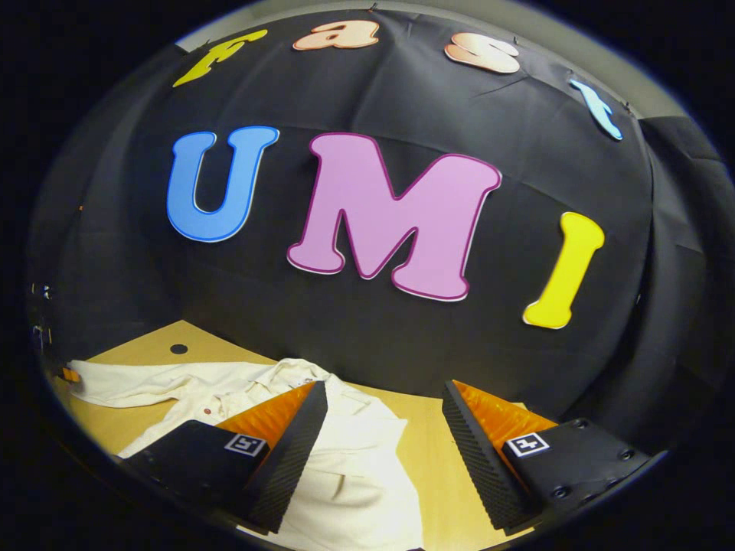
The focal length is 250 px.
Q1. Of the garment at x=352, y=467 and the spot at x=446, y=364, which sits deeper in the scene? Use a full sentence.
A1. Comparing how far the garment at x=352, y=467 and the spot at x=446, y=364 are from the camera, the farther is the spot at x=446, y=364.

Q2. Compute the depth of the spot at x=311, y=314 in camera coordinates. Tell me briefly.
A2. The scene depth at the spot at x=311, y=314 is 53.2 cm.

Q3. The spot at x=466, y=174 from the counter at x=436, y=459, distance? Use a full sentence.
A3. The direct distance between the spot at x=466, y=174 and the counter at x=436, y=459 works out to 65.2 cm.

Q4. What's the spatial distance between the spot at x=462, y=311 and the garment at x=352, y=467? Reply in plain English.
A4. Straight-line distance, the spot at x=462, y=311 to the garment at x=352, y=467: 40.8 cm.

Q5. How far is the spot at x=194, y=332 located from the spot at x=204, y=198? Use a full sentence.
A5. Measured in 3D, the distance from the spot at x=194, y=332 to the spot at x=204, y=198 is 45.2 cm.

